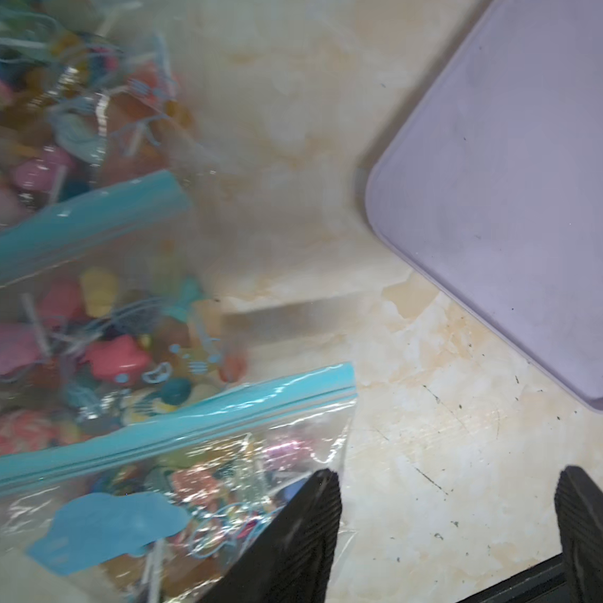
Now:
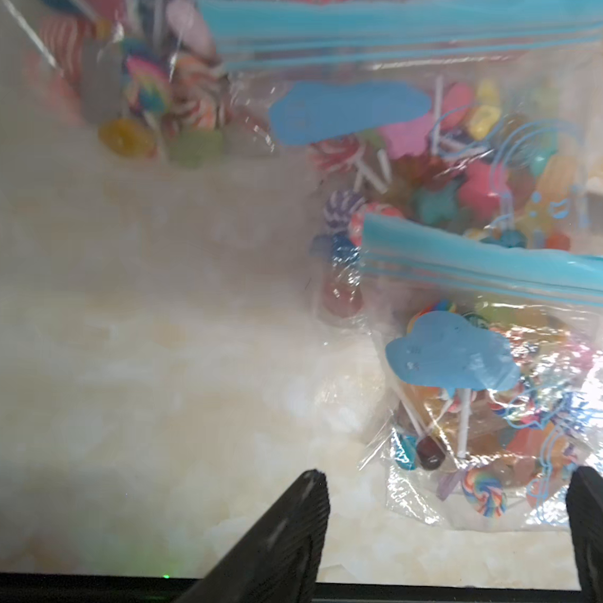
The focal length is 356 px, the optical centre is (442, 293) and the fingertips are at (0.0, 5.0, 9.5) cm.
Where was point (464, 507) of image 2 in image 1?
out of view
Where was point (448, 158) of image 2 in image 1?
[69, 350]
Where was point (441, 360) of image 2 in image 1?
[98, 536]
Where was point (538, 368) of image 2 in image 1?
[236, 484]
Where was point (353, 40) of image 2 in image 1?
out of view
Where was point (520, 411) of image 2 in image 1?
[206, 541]
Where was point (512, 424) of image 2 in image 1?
[199, 555]
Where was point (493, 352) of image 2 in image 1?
[152, 508]
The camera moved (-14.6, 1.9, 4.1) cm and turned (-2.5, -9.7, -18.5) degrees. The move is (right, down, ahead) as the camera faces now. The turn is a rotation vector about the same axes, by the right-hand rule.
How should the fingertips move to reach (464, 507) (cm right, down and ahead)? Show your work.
In image 1: out of view, so can't triangulate
Depth by eye ~ 18.2 cm
Right of the camera ~ 1.1 cm
Down from the camera ~ 10.3 cm
From the fingertips = (right, down, depth) - fingertips = (1.1, 10.3, 18.2) - (0.0, 5.0, 9.5) = (1.1, 5.3, 8.7) cm
Would closing now pinch that exact spot? no
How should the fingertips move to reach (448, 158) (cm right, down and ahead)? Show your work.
In image 1: (69, 350)
Lens distortion: small
With the camera's turn undone = (69, 350) rotated by (2.5, 9.7, 18.5) degrees = (180, 232)
Disparity in x = 180 - 448 = -268 px
Pixels from centre = 180 - 442 = -262 px
Depth = (focal length * move right - pixels from centre * move ahead) / disparity = (356 * (-14.6) - (-262) * 4.1) / (-268) = (-5197.6 - (-1074.2)) / (-268) = -4123.4 / (-268) = 15.4 cm
Right of the camera ~ 0.3 cm
Down from the camera ~ -5.5 cm
From the fingertips = (right, down, depth) - fingertips = (0.3, -5.5, 15.4) - (0.0, 5.0, 9.5) = (0.3, -10.5, 5.9) cm
Would closing now pinch that exact spot? no
